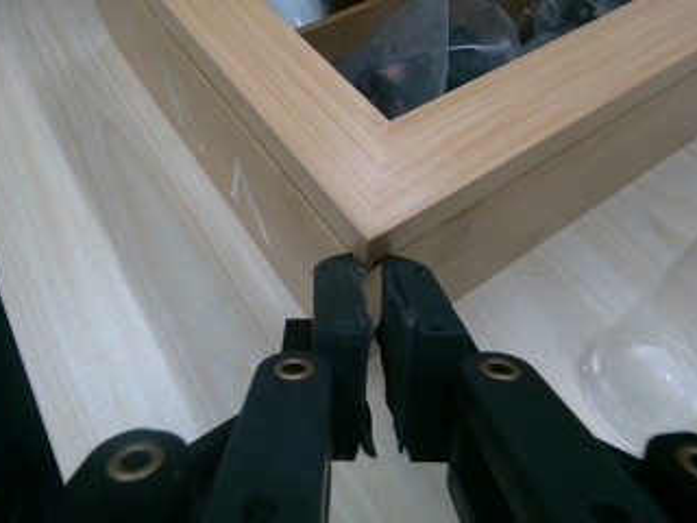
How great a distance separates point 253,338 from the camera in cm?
17.4

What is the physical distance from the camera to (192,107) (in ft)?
0.56

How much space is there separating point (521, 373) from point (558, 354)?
122 mm

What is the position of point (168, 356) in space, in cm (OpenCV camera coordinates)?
(-6.5, 3.4, 16.9)

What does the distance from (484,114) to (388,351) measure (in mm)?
63

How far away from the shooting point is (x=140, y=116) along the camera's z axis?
22.8 cm

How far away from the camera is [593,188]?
18.3 centimetres

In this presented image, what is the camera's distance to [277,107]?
0.09 m

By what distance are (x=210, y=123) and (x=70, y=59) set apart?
5.95 inches

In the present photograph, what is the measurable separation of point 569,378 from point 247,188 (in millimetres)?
132

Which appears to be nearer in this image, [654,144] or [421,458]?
[421,458]

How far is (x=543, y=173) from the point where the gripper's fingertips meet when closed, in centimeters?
5.0

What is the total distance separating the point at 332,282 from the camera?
8.6 centimetres

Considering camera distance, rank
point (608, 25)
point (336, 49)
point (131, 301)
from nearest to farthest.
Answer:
point (608, 25) → point (336, 49) → point (131, 301)

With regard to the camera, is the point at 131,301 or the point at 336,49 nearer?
the point at 336,49

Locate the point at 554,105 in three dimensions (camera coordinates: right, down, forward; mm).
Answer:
(50, -38, 116)

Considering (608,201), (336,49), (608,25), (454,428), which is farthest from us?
(608,201)

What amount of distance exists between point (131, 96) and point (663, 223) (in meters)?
0.26

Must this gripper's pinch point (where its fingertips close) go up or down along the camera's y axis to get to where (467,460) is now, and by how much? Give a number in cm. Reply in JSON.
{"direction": "down", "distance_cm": 2.3}

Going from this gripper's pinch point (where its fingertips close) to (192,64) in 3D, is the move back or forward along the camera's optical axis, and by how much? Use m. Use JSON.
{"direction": "forward", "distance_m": 0.021}

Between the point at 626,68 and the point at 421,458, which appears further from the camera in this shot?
the point at 626,68

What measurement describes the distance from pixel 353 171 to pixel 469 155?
28 mm

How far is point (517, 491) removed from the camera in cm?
5.3

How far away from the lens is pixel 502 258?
178 mm

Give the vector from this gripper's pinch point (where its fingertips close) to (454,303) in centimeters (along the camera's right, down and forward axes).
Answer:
(3.7, 1.0, 7.2)

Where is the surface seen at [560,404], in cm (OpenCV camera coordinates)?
(2.7, 1.8, 6.2)

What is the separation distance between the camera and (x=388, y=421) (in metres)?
0.16
